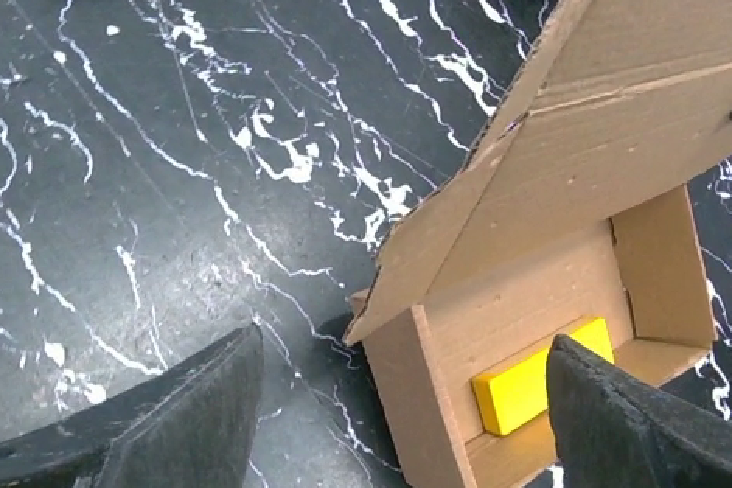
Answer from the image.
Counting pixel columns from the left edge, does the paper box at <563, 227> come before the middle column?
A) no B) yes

A)

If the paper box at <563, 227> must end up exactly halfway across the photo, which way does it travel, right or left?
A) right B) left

B)

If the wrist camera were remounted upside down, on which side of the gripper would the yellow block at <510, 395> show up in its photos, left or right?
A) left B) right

A)

